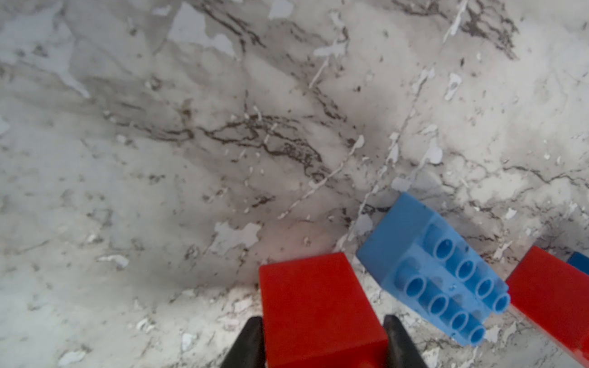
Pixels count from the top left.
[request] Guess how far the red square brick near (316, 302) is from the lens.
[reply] Its depth is about 9.3 cm.
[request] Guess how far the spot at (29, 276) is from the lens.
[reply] Its depth is about 9.3 cm.
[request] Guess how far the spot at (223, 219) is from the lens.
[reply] Its depth is about 10.5 cm.
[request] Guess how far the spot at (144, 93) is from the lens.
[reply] Its depth is about 8.5 cm.
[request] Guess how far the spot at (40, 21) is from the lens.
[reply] Its depth is about 7.3 cm.
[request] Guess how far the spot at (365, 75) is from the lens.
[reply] Its depth is about 10.2 cm.
